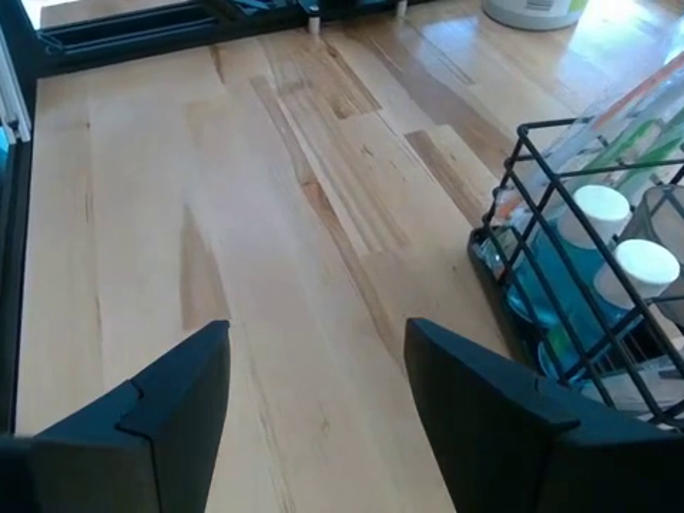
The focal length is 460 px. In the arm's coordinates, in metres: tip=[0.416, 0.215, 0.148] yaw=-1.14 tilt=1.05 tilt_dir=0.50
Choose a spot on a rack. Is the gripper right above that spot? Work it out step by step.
Rack: pixel (619, 356)
Spot straight below the gripper: (339, 490)
Offset right in the image ≈ 0.119 m
Offset up in the image ≈ 0.032 m
Image right, in the arm's axes = (cos(yaw), sin(yaw)) = (cos(-1.14), sin(-1.14)) = (0.418, -0.909)
Image up, in the arm's axes = (-sin(yaw), cos(yaw)) = (0.909, 0.418)
Move = offset right × image right + offset up × image up = 0.119 × (0.418, -0.909) + 0.032 × (0.909, 0.418) = (0.079, -0.095) m
Target = tip + move = (0.416, 0.215) + (0.079, -0.095) = (0.495, 0.120) m
Distance to move = √(0.079² + (-0.095)²) = 0.124 m
Lined up (within 0.02 m)? 0.124 ≥ 0.02, so no
